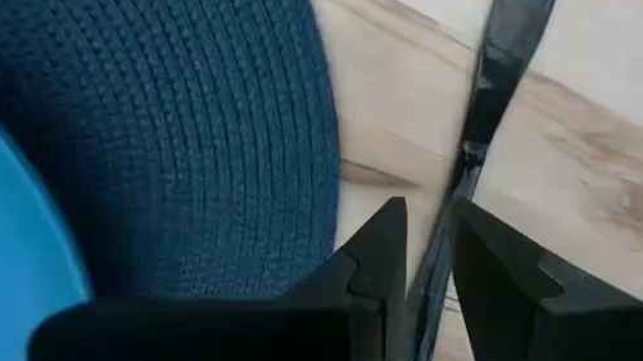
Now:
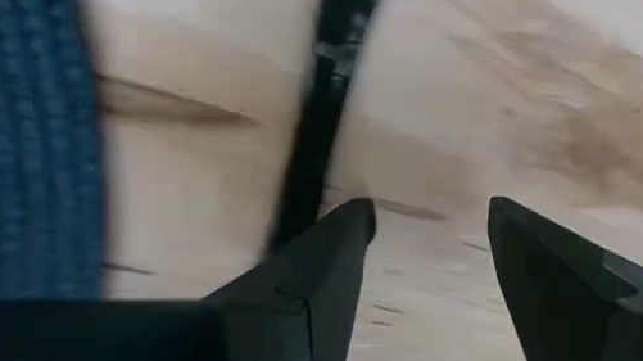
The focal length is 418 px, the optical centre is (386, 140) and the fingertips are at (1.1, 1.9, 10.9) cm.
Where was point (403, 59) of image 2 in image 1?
[515, 150]
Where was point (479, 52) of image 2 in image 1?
[564, 144]
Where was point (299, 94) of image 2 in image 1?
[448, 172]
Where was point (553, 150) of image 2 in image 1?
[618, 210]
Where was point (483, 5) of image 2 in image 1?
[567, 116]
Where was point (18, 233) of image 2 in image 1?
[290, 246]
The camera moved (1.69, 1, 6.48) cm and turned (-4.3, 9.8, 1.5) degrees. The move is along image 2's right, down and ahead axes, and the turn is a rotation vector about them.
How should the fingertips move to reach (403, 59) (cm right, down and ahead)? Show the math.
Match in image 1: (515, 150)
Lens distortion: small
Without the rotation = (515, 150) rotated by (4.3, -9.8, -1.5) degrees = (440, 116)
Shift in y = 116 - 59 = 57 px
Pixels from centre = 116 - 140 = -24 px
Depth = (focal length * move down - pixels from centre * move ahead) / shift = (418 * 1 - (-24) * 6.48) / 57 = (418 - (-155.52)) / 57 = 573.52 / 57 = 10.1 cm
Right of the camera = (x - centre x) * depth / focal length = (403 - 386) * 10.1 / 418 = 0.4 cm
Down from the camera = (y - centre y) * depth / focal length = (59 - 140) * 10.1 / 418 = -2.0 cm
Offset = (right, down, depth) - fingertips = (0.4, -2.0, 10.1) - (1.1, 1.9, 10.9) = (-0.7, -3.9, -0.8) cm
Is that point where the fingertips would close? no
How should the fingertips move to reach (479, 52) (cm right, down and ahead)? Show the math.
Match in image 1: (564, 144)
Lens distortion: small
Without the rotation = (564, 144) rotated by (4.3, -9.8, -1.5) degrees = (484, 110)
Shift in y = 110 - 52 = 58 px
Pixels from centre = 110 - 140 = -30 px
Depth = (focal length * move down - pixels from centre * move ahead) / shift = (418 * 1 - (-30) * 6.48) / 58 = (418 - (-194.4)) / 58 = 612.4 / 58 = 10.6 cm
Right of the camera = (x - centre x) * depth / focal length = (479 - 386) * 10.6 / 418 = 2.4 cm
Down from the camera = (y - centre y) * depth / focal length = (52 - 140) * 10.6 / 418 = -2.2 cm
Offset = (right, down, depth) - fingertips = (2.4, -2.2, 10.6) - (1.1, 1.9, 10.9) = (1.3, -4.1, -0.3) cm
Is that point where the fingertips would close? no
